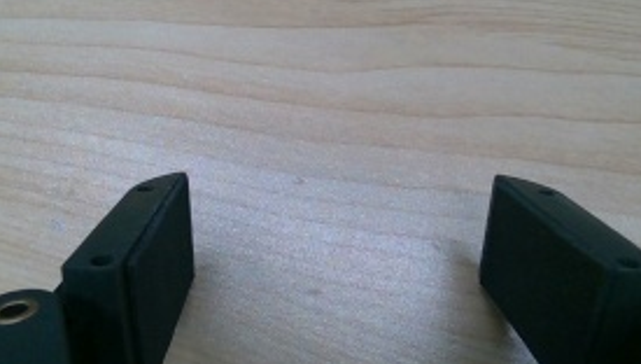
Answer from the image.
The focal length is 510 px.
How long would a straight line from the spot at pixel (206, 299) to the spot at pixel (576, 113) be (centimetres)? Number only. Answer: 10.2
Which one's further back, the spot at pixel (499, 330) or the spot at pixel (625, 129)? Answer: spot at pixel (625, 129)
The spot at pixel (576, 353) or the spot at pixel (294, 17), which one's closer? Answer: spot at pixel (576, 353)
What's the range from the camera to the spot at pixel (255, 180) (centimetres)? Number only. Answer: 11.7
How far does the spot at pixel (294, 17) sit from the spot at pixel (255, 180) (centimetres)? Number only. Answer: 5.4
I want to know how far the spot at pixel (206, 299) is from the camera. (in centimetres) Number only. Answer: 10.2
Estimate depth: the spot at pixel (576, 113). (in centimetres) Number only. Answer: 13.1
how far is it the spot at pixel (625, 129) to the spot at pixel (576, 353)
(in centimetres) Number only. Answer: 8.1
